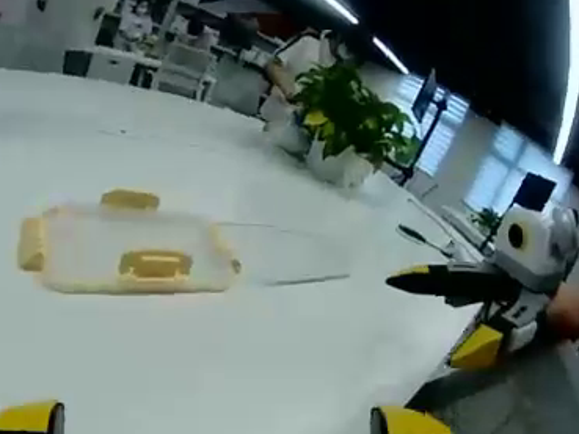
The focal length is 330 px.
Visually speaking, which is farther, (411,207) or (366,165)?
(411,207)

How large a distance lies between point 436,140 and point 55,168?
6138 mm

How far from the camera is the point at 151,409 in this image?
0.157 m

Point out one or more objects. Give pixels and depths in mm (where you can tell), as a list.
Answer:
- clear plastic food container (126, 248)
- potted plant (352, 126): 855 mm

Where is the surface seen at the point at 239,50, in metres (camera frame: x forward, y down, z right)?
(4.201, -2.344, -0.590)

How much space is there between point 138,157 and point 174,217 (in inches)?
6.77

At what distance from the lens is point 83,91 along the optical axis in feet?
2.371

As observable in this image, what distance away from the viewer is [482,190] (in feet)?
16.493

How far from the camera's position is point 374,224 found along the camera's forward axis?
78.3 cm

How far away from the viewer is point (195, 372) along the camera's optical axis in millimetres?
199

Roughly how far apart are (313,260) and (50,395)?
0.352 meters

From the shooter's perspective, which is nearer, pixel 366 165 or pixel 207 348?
pixel 207 348

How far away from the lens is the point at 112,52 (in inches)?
96.32

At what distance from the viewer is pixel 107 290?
0.217m

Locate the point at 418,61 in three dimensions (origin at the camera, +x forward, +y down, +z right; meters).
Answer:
(5.162, -2.774, 2.411)

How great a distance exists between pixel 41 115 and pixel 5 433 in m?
0.604

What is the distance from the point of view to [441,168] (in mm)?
5464
